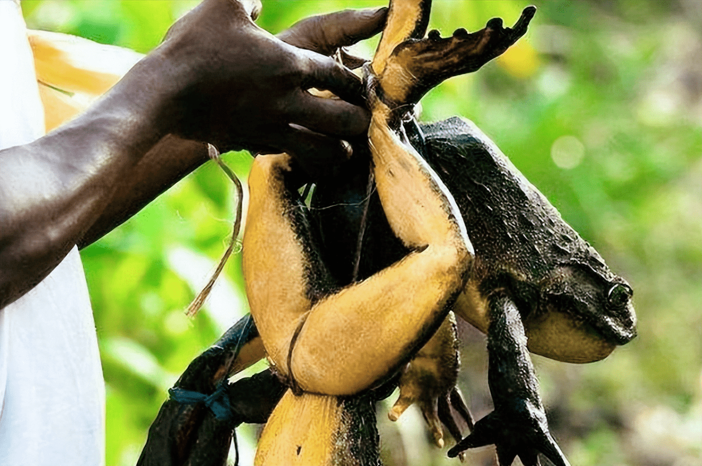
How far off is the blue string tie from whoever took this picture? Use metres. Roughly is fine. Digits only. -> 1.03
What is the distance between the camera and pixel (x=86, y=60)? Use metres. Roughly is fine. Digits only. -> 1.19
What distance is there between the hanging cord @ (x=234, y=232) and the blue string tie @ (x=208, y=400)? Use metres. Roughly is fine. Digits only. -> 0.14
the depth at the hanging cord @ (x=234, y=232)? Use metres. Roughly is fine. Digits only. -> 0.96
Looking at this photo, what's the depth of pixel (x=438, y=294)? Use metres. Roughly is fine. Digits only. -> 0.89
